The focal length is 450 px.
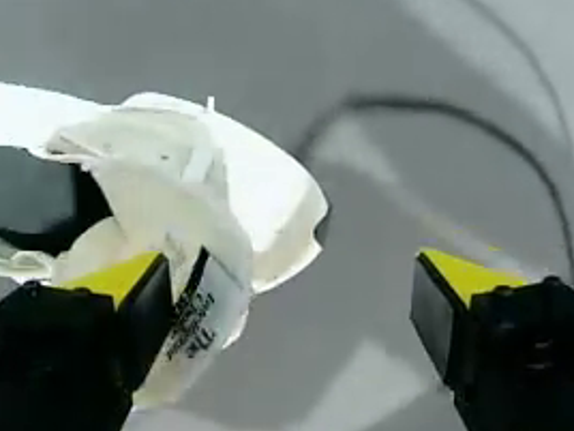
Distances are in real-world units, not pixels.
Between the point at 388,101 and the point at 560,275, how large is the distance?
0.812ft

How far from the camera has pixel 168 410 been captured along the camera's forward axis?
283 millimetres

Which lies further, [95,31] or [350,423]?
[350,423]

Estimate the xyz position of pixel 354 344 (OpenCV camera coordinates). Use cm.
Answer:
(4.6, 9.3, 31.2)

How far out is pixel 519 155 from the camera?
0.323m

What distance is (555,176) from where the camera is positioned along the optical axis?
1.118 ft

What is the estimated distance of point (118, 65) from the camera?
22.9cm

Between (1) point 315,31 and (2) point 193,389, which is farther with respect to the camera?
(2) point 193,389

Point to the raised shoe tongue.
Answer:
[202,303]

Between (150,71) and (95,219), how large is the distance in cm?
8.9

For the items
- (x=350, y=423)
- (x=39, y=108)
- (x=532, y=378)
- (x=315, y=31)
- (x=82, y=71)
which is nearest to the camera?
(x=532, y=378)

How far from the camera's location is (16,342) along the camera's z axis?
0.239 feet

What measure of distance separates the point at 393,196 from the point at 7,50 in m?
0.255

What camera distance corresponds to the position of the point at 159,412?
28.2 cm

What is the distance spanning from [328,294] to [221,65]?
0.525ft

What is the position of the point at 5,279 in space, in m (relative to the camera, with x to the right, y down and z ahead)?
(-0.167, 0.049, 0.237)

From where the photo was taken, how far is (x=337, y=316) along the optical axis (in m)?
0.303

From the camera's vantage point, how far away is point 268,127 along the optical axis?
26.2 cm
